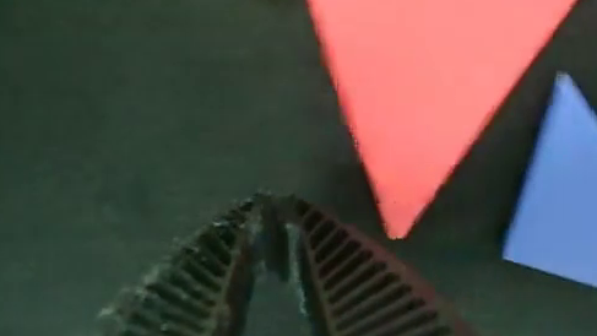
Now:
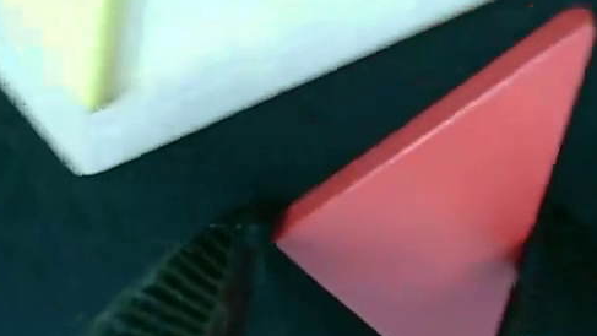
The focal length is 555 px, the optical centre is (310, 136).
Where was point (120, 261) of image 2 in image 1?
[292, 95]
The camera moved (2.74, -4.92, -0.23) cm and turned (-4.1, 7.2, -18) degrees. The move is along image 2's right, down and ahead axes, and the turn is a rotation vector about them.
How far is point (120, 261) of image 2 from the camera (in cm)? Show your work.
Match in image 1: (292, 95)
Lens distortion: small
Corrected for the turn = (292, 95) rotated by (4.1, -7.2, 18) degrees = (242, 40)
Shift in y = 40 - 261 = -221 px
Pixels from centre = 40 - 136 = -96 px
Depth = (focal length · move down - pixels from centre · move ahead) / shift = (555 · (-4.92) - (-96) · (-0.23)) / (-221) = (-2730.6 - 22.08) / (-221) = -2752.68 / (-221) = 12.5 cm
